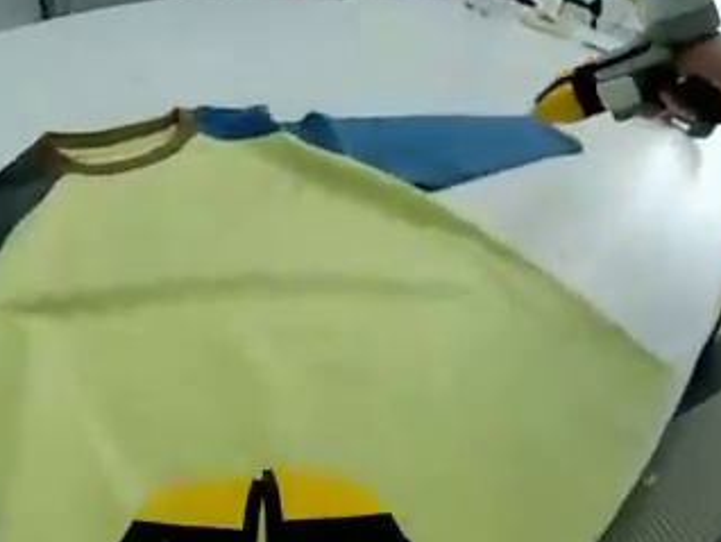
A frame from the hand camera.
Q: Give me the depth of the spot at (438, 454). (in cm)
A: Around 20.2 cm.
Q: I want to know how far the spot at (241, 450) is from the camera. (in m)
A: 0.185 m.
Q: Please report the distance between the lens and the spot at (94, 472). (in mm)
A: 159 mm or so.
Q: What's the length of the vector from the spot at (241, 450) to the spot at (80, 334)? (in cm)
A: roughly 10.2 cm
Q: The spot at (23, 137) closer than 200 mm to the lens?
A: No
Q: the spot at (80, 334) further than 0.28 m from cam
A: No
